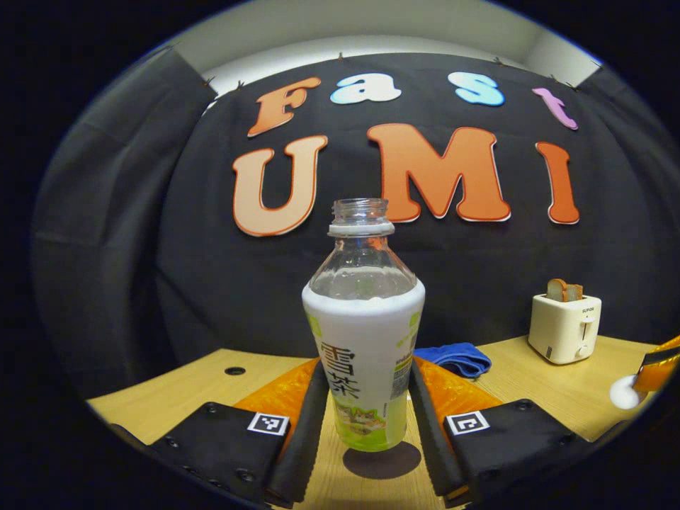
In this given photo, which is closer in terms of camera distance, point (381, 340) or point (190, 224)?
point (381, 340)

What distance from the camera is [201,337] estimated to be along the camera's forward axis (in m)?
0.568

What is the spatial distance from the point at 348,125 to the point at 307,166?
0.172 meters

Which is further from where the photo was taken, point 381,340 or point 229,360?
point 229,360

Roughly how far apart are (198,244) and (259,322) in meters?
0.310

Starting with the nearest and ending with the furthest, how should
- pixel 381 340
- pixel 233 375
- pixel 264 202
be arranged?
1. pixel 381 340
2. pixel 233 375
3. pixel 264 202

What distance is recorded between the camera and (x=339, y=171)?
504 mm

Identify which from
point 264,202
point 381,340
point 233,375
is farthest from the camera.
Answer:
point 264,202

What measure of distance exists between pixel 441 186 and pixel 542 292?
0.430 meters

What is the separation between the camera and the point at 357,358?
0.083 meters

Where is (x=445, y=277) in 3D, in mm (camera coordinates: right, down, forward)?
(238, 57, 469)

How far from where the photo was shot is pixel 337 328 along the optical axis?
0.262ft

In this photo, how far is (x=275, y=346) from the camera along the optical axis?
537mm

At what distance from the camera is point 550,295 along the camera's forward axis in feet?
1.174

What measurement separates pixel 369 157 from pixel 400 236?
229mm

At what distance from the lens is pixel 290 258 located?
521 mm

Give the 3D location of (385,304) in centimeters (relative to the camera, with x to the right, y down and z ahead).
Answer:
(1.6, 2.0, 7.6)

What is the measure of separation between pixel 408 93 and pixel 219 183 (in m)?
0.637

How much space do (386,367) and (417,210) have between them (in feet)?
1.472

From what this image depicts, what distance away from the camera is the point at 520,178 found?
0.449m

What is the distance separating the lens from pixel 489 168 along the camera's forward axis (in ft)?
1.485

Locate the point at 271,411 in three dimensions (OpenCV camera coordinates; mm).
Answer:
(-31, 74, 71)

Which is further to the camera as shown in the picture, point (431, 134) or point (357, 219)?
point (431, 134)
